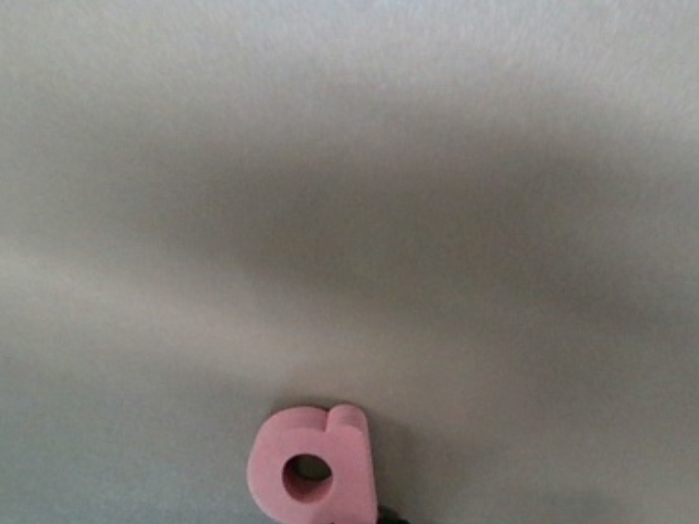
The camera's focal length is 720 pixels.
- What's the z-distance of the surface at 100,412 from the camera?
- 15.1 centimeters
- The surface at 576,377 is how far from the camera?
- 14.2 centimeters
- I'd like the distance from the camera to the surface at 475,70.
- 12.5 centimeters
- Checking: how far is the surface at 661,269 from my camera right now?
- 13.4 centimeters
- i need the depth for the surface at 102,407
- 15.0 centimeters
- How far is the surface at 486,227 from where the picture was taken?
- 13.4 centimeters
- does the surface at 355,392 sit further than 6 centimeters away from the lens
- yes
